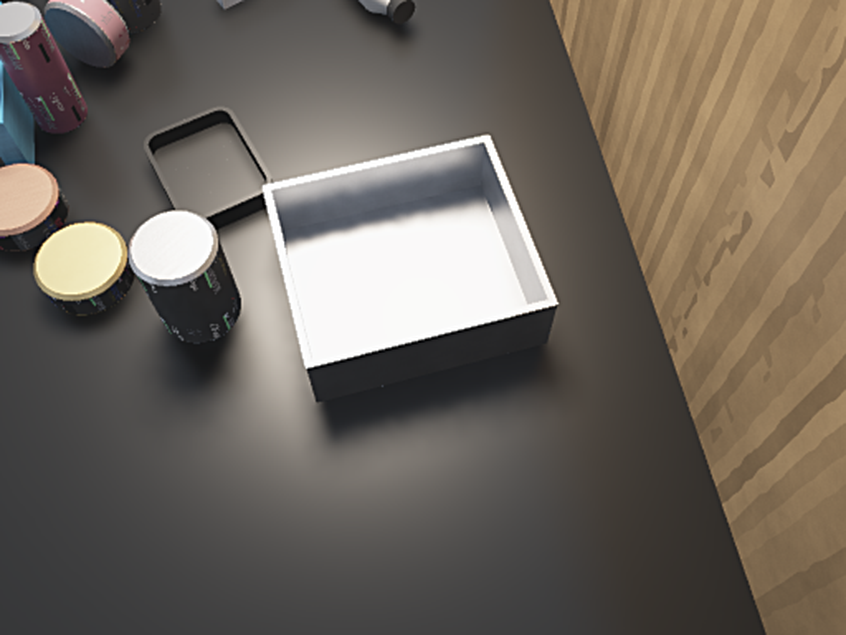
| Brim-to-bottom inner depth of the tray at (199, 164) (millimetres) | 20 |
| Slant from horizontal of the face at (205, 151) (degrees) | 0 |
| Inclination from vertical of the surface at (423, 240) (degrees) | 90 |
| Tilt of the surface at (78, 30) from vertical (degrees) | 0 |
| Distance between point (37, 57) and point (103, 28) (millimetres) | 97 |
